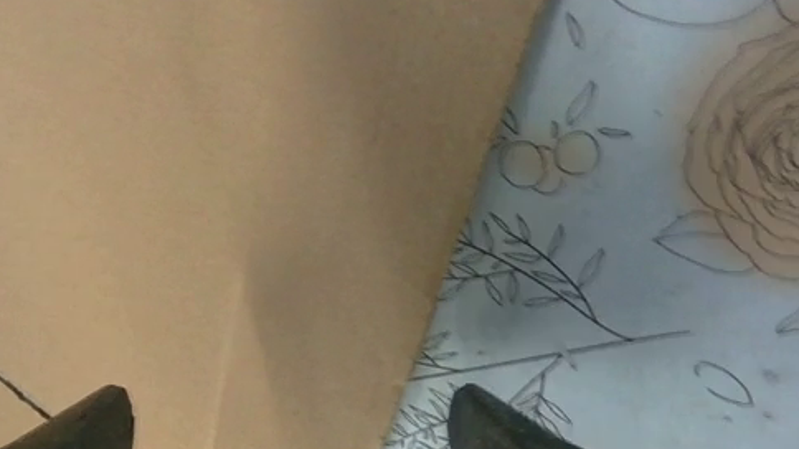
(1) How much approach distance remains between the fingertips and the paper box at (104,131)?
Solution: Approximately 3.7 in.
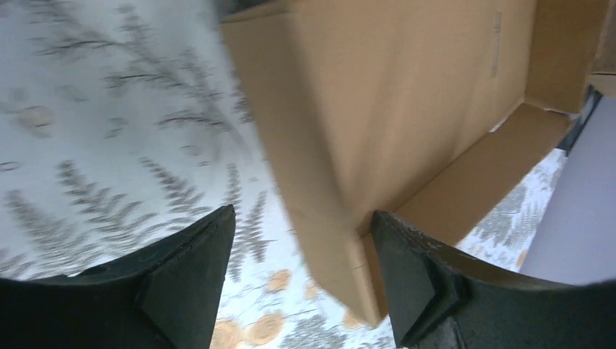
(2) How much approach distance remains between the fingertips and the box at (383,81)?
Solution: Approximately 4.2 in.
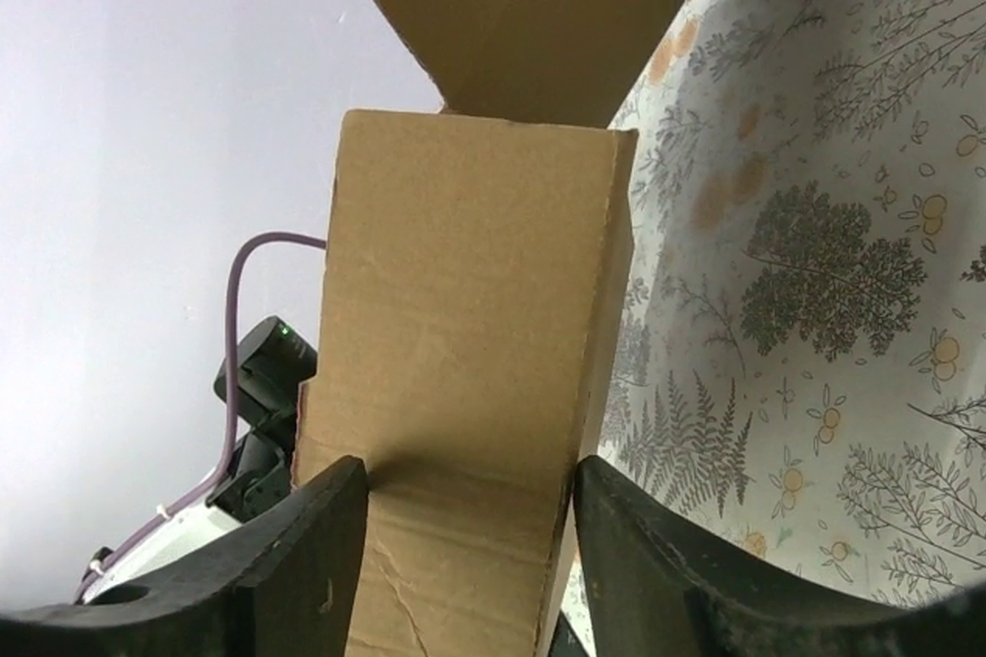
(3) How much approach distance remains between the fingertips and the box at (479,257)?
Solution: Approximately 0.9 in.
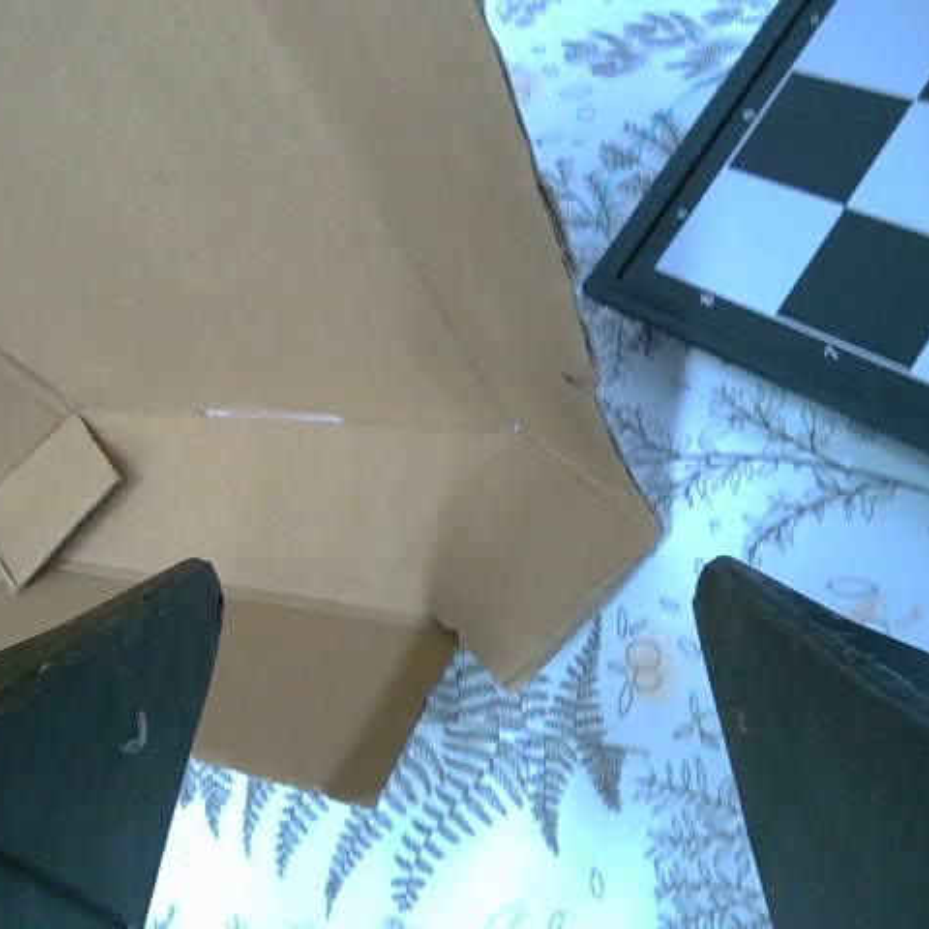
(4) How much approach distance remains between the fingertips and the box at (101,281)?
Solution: Approximately 4.4 in.
